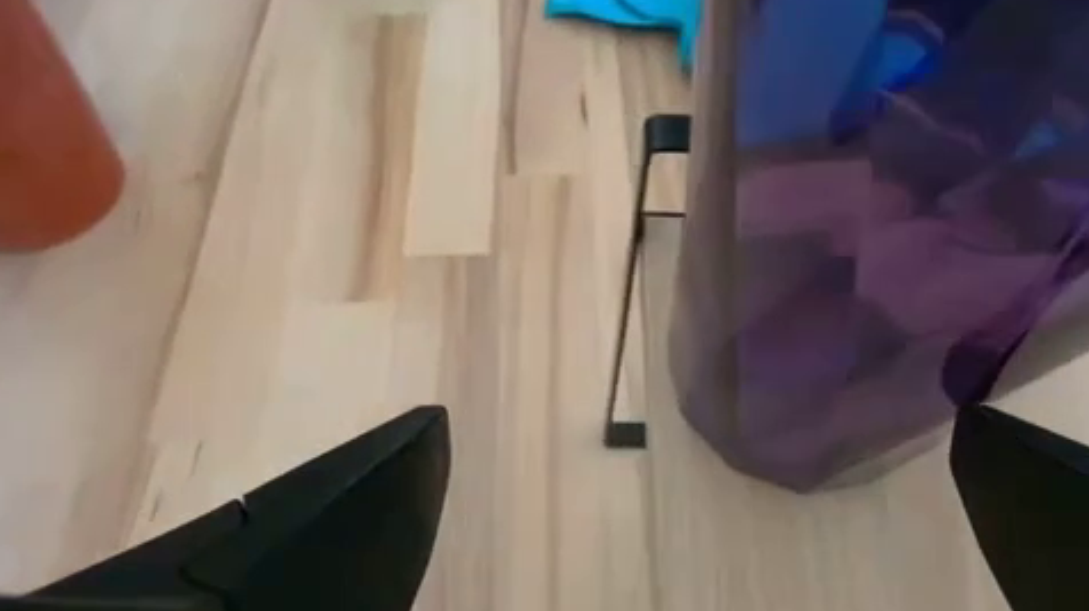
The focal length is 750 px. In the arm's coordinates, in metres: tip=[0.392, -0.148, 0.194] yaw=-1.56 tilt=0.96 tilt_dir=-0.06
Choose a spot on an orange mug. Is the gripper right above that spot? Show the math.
Orange mug: at (21, 175)
Where the gripper would land: (664, 546)
Error right in the image ≈ -0.253 m
Error up in the image ≈ 0.168 m
Image right, in the arm's axes = (cos(yaw), sin(yaw)) = (cos(-1.56), sin(-1.56)) = (0.011, -1.000)
Image up, in the arm's axes = (-sin(yaw), cos(yaw)) = (1.000, 0.011)
Move = error right * image right + error up * image up = -0.253 * (0.011, -1.000) + 0.168 * (1.000, 0.011) = (0.165, 0.255) m
Target = tip + move = (0.392, -0.148) + (0.165, 0.255) = (0.557, 0.107) m
Distance to move = sqrt(0.165^2 + 0.255^2) = 0.304 m
Lined up (within 0.02 m)? 0.304 >= 0.02, so no
